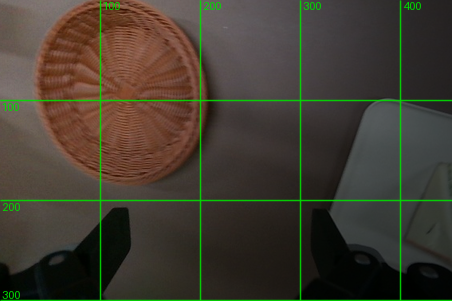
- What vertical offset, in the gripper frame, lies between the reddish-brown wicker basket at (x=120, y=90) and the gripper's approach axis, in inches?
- up 1.3 inches
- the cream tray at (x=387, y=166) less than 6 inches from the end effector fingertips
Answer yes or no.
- no
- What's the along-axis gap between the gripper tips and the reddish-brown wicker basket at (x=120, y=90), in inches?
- 14.4 inches
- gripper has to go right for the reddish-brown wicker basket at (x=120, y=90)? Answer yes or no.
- no
